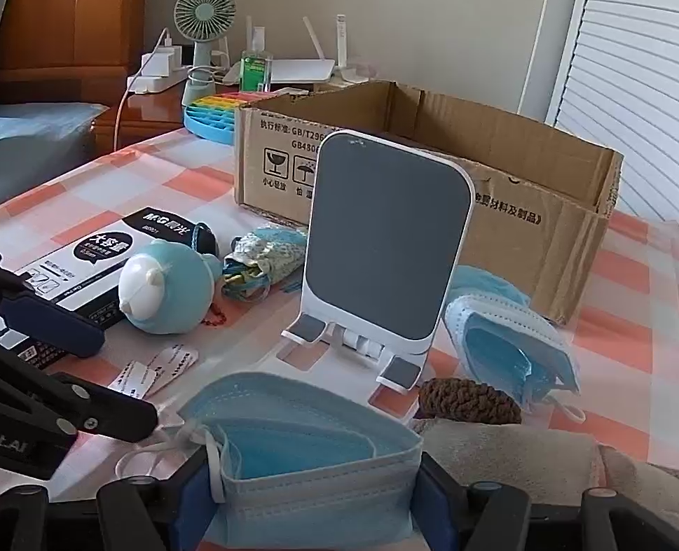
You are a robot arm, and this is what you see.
Query: Tell me the distance from the viewpoint to the table @ (657, 314). Round it. Use a full sentence.
Result: The camera is separated from the table @ (657, 314) by 13in.
Query: Give me the range from the camera to pixel (221, 5). Round it. Use a full sentence.
Result: Relative to the camera, pixel (221, 5) sits at a depth of 30in.
Query: How much is the distance from pixel (270, 89) to pixel (647, 501)? Round it. Use a full sentence.
Result: The 3D distance between pixel (270, 89) and pixel (647, 501) comes to 36in.
Query: Locate a cardboard box and estimate the distance from the camera (inches).
Result: (538, 209), 11in
